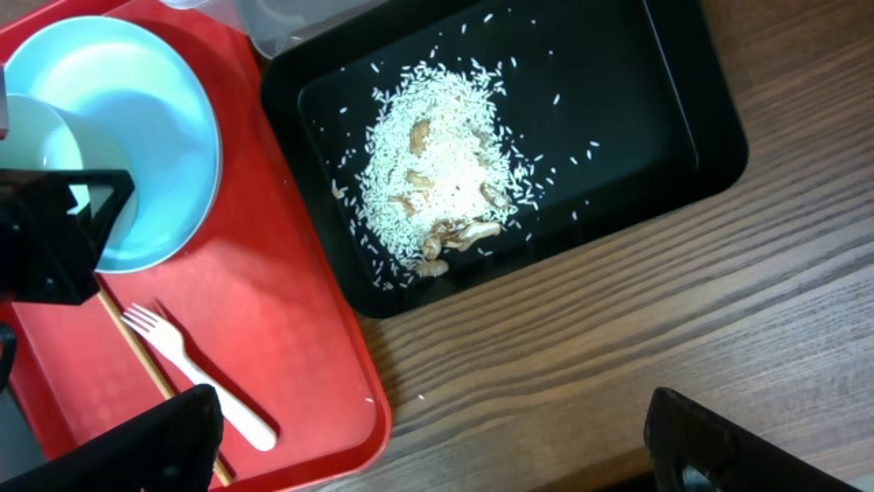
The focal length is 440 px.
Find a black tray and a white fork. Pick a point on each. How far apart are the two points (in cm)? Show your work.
Black tray: pixel (630, 67), depth: about 29.6 cm
White fork: pixel (146, 323), depth: about 35.7 cm
Gap across the image: about 40.8 cm
Depth gap = 35.7 - 29.6 = 6.1 cm
Distance = sqrt(gap across the image^2 + depth gap^2) = sqrt(40.8^2 + 6.1^2) = 41.3 cm
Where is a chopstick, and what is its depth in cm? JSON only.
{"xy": [114, 312], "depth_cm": 36.0}
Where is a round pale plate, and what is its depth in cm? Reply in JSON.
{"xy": [92, 66], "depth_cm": 33.0}
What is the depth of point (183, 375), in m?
0.364
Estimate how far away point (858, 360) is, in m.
0.309
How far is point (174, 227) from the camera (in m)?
0.340
